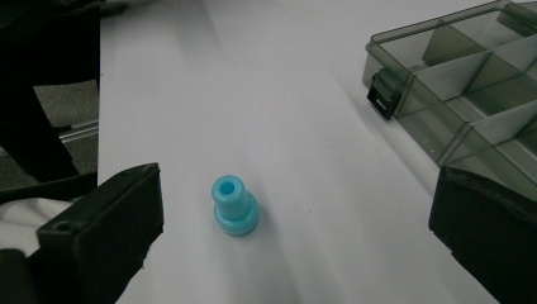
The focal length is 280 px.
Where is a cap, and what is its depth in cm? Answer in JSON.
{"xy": [233, 205], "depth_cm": 14.6}
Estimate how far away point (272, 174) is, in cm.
19.2
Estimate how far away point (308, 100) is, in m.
0.230
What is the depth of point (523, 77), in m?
0.174
